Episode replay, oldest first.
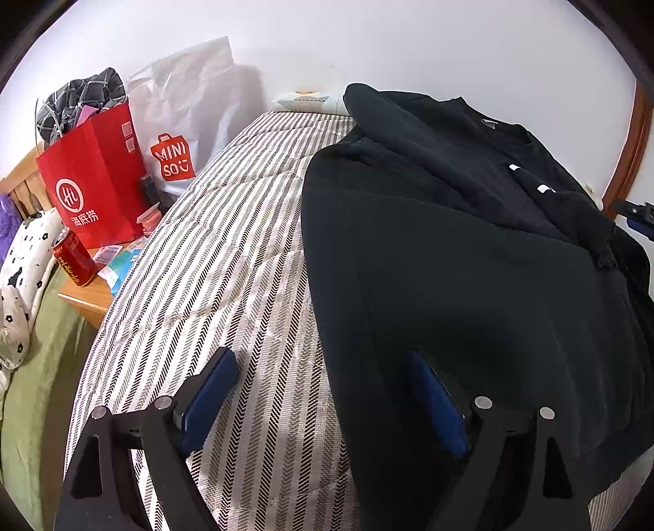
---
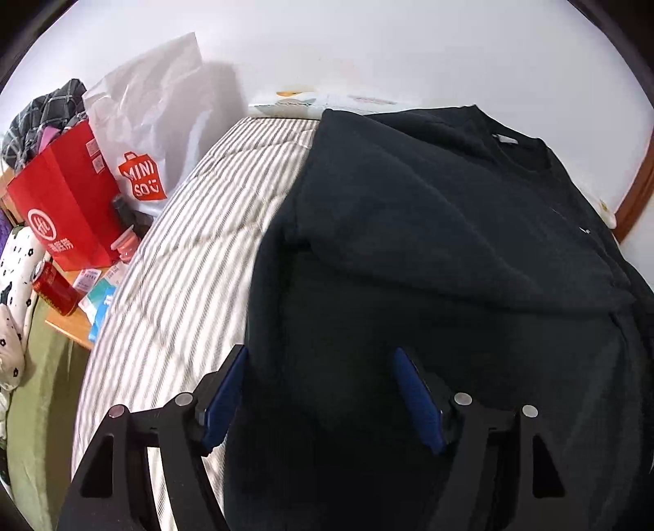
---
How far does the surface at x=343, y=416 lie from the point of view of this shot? About 10.9 cm.
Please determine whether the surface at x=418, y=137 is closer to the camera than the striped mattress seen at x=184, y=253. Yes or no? No
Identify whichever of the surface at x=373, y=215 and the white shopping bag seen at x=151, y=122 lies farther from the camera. Farther: the white shopping bag seen at x=151, y=122
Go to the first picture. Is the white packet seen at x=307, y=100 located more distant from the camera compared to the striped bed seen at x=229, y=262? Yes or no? Yes
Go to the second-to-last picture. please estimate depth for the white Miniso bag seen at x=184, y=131 The white Miniso bag seen at x=184, y=131 sits about 32.0 cm away.
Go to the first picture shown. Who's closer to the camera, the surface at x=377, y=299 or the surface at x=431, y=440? The surface at x=431, y=440 is the nearer one.
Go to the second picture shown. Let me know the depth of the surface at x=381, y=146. The surface at x=381, y=146 sits about 21.6 cm away.
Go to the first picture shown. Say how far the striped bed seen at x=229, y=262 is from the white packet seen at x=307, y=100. That's roughly 36.4 cm.
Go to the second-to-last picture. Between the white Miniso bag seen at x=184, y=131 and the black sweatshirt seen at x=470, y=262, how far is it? 44.7 cm
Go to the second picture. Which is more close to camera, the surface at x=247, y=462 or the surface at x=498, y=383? The surface at x=247, y=462 is closest.
